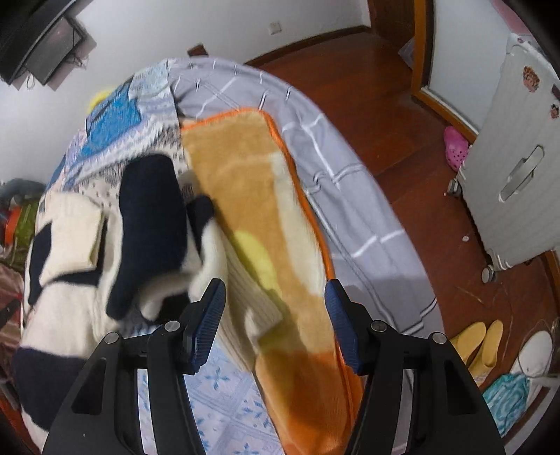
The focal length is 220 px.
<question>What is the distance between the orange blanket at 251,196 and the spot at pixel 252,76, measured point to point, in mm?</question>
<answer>Approx. 254 mm.</answer>
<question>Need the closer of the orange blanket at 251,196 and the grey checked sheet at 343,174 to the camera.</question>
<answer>The orange blanket.</answer>
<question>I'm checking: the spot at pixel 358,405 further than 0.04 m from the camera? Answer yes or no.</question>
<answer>Yes.</answer>
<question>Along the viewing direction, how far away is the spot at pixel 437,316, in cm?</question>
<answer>Approx. 12.9 cm.</answer>
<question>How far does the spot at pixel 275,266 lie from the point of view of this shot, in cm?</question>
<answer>Approx. 15.8 cm.</answer>
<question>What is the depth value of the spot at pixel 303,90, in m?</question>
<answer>Approx. 0.980 m.</answer>
